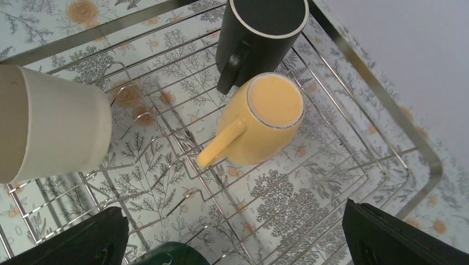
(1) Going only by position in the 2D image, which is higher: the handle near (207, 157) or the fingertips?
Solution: The handle near (207, 157)
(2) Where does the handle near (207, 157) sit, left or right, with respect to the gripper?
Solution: Left
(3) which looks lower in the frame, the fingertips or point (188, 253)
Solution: Point (188, 253)
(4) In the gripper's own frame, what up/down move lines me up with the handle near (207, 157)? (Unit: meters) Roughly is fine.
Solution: 0.05 m down
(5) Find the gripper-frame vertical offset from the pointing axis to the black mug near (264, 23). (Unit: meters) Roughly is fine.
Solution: 0.07 m up
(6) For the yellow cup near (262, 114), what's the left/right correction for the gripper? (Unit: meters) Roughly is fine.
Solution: 0.02 m to the right
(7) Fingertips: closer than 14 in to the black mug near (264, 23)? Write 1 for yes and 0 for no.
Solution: 1
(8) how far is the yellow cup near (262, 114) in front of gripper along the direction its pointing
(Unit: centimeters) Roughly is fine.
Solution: Around 12 cm
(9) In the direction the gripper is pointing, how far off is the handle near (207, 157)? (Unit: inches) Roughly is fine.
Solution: Around 5 in
